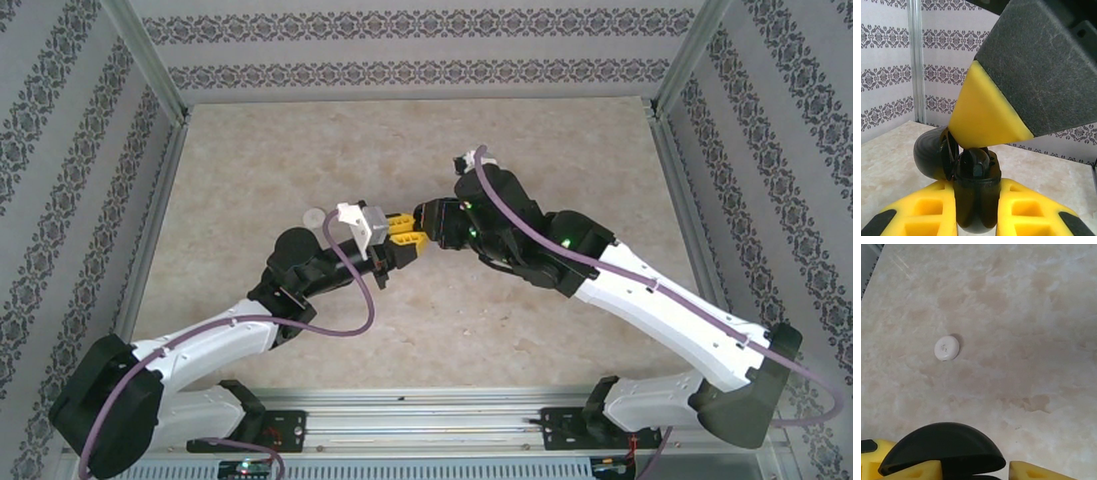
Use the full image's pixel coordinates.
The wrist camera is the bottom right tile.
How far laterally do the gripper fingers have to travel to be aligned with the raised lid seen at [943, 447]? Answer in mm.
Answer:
11 millimeters to the left.
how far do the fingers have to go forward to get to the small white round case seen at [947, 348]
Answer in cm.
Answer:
37.9 centimeters.
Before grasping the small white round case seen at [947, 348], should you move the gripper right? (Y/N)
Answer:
N.
